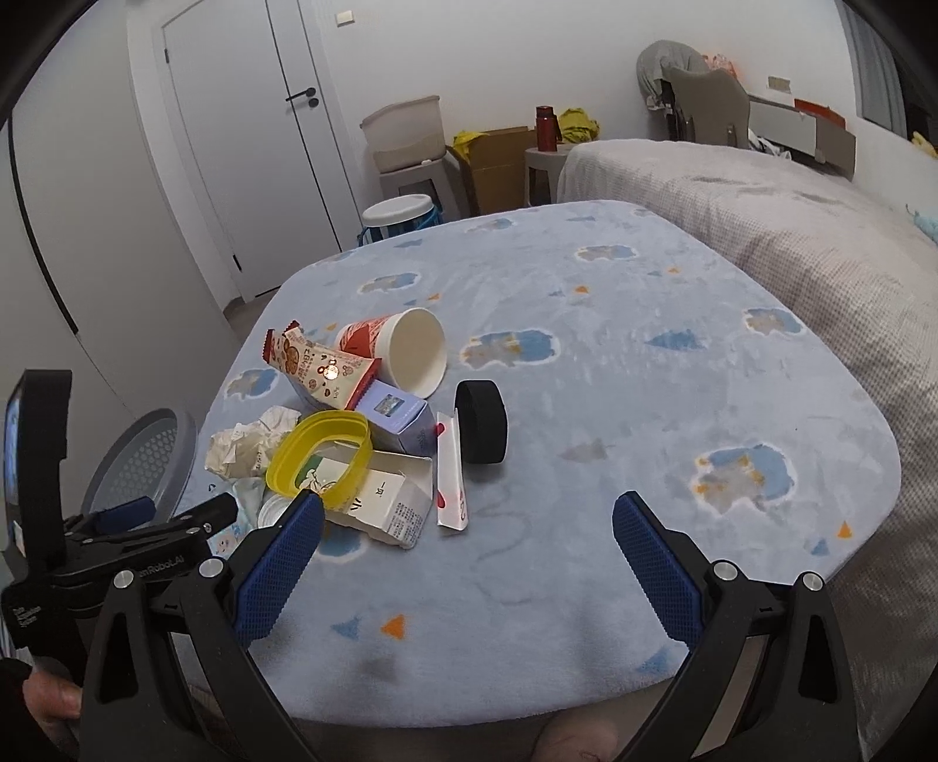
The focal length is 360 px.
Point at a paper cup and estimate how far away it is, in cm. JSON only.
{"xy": [408, 340], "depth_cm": 26.8}
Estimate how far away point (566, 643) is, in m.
0.14
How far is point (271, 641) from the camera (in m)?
0.16
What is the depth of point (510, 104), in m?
1.34
